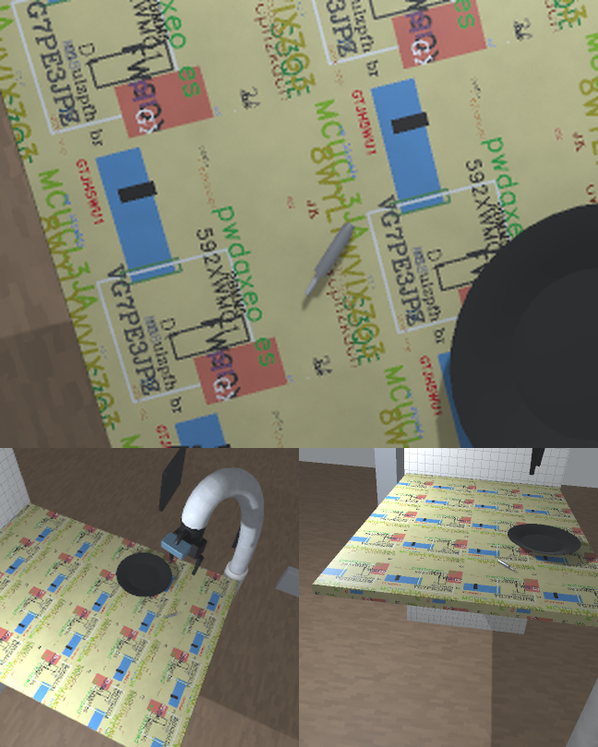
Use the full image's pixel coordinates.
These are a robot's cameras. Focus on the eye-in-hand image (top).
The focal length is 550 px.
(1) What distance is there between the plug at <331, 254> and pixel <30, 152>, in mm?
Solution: 219
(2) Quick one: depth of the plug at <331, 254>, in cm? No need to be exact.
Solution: 38
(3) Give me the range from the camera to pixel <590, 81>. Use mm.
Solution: 370
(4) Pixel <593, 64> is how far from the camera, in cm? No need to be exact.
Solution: 37
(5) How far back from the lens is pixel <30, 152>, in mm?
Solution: 412
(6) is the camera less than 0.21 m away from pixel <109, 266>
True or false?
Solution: false
